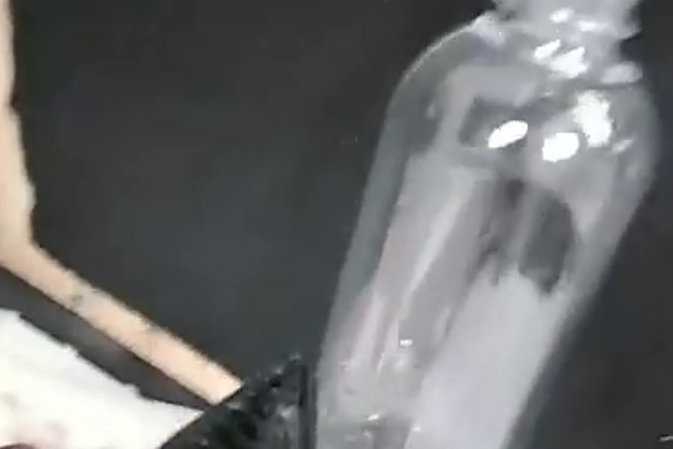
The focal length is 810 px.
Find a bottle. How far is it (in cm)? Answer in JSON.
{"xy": [510, 178], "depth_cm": 14.8}
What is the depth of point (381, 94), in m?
0.15
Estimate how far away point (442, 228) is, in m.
0.15
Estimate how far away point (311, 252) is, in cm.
16.4
